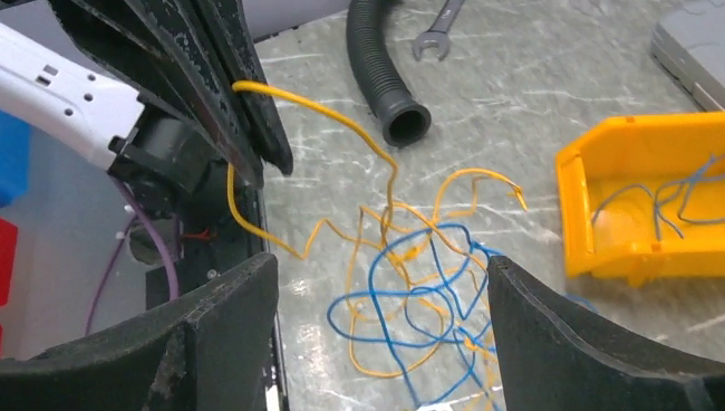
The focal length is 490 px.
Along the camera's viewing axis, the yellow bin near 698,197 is 40.6 centimeters out.
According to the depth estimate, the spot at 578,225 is 38.8 centimeters from the camera.
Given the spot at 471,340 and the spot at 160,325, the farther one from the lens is the spot at 471,340.
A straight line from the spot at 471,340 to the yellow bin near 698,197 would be 23.9 centimeters long.
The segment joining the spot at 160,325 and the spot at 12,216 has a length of 65.3 centimeters.
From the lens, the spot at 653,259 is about 33.2 centimeters away.
